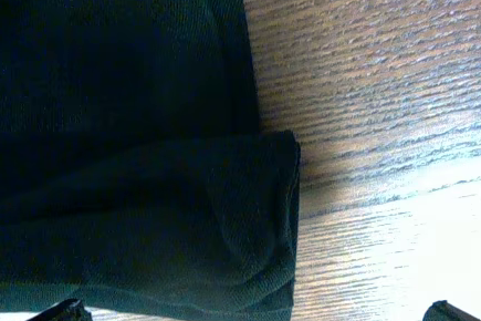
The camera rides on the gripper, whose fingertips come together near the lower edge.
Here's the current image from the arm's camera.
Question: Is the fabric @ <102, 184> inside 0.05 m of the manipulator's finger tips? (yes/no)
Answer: No

